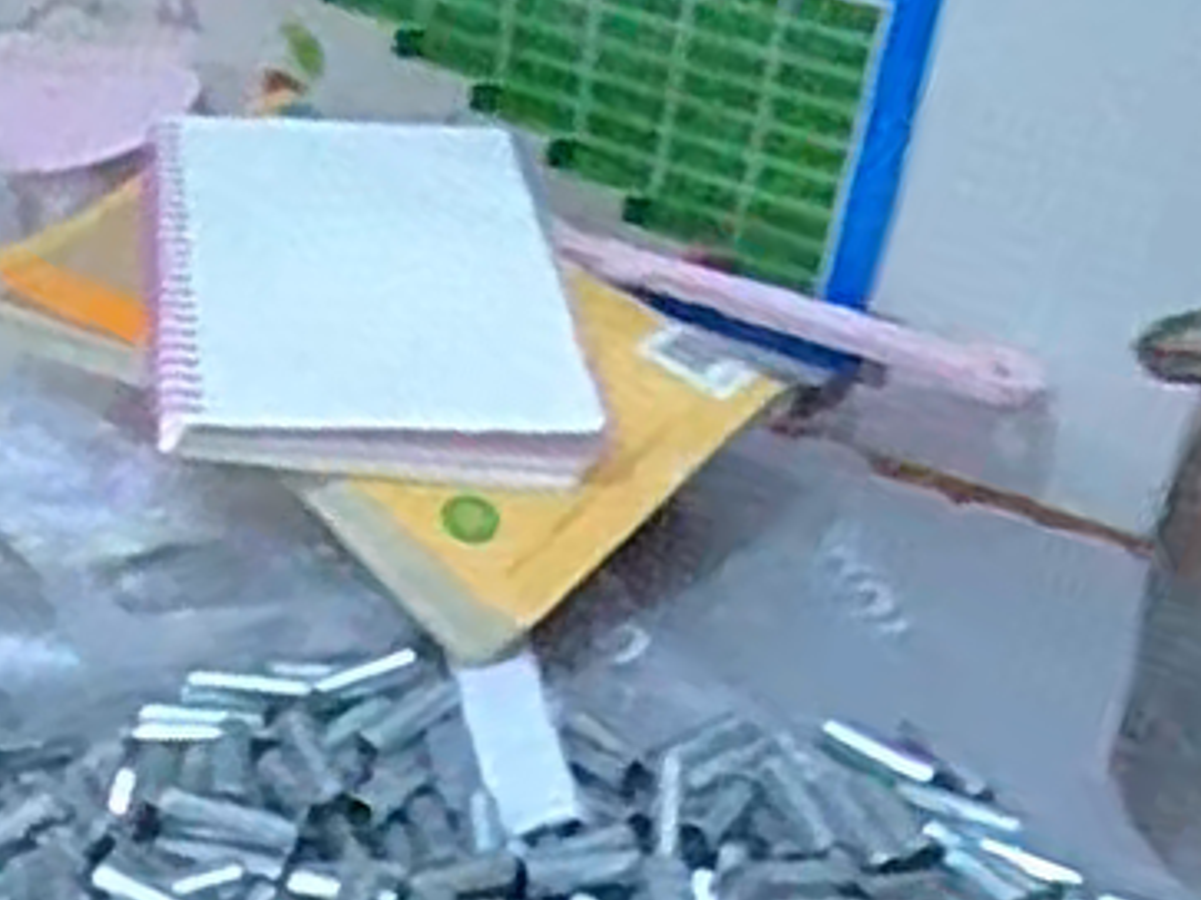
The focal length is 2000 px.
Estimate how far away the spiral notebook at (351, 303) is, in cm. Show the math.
Edge pixels: (151, 392), (602, 395)
True size ≈ 16.5 cm
Size in pixels = √((602 - 151)² + (395 - 392)²) = 451 px
Depth = focal length · true size / size in pixels = 2000 · 16.5 / 451 = 73.2 cm
